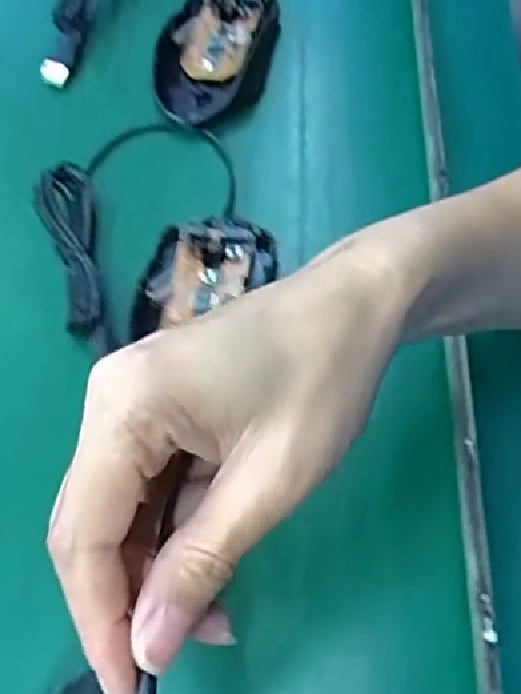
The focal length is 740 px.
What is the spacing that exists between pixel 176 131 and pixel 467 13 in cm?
18.9

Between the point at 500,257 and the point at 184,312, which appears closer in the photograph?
the point at 500,257

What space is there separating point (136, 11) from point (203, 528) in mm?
427

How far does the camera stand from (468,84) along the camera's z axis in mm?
447

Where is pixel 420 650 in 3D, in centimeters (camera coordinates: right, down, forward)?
(6.9, 13.3, 31.0)

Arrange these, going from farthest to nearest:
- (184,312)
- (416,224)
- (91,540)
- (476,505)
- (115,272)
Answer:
(115,272), (184,312), (476,505), (416,224), (91,540)

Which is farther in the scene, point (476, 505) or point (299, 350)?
point (476, 505)

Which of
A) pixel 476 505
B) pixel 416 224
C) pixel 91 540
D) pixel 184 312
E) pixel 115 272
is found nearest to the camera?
pixel 91 540

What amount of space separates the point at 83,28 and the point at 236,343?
0.38 m

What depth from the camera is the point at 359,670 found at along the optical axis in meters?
0.31

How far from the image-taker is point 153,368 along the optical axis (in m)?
0.19

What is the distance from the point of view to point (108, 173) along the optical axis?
0.44 m

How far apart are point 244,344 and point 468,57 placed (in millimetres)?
332

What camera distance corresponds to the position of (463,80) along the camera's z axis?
1.464ft

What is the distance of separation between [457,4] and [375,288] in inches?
12.19

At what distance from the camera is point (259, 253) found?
1.240 feet

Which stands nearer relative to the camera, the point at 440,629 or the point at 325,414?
the point at 325,414

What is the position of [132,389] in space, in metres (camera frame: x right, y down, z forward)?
(-0.031, 0.011, 0.185)

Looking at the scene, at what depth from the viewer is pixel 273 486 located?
0.19 meters

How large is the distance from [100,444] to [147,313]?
18.0 cm

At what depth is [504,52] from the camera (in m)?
0.45

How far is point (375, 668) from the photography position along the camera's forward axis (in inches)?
12.07

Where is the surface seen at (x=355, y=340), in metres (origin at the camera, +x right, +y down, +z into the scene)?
(0.026, -0.002, 0.204)
